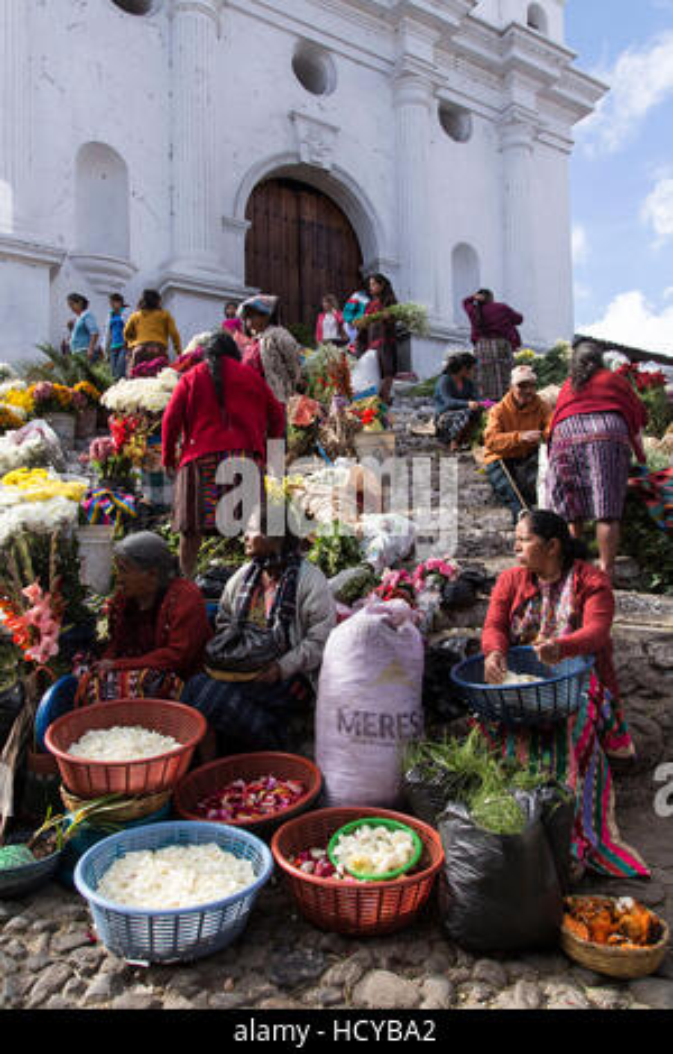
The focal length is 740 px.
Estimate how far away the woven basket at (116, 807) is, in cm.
260.5
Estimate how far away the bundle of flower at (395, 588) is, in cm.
437.5
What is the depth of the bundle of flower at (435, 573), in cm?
459.0
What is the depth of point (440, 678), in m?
3.464
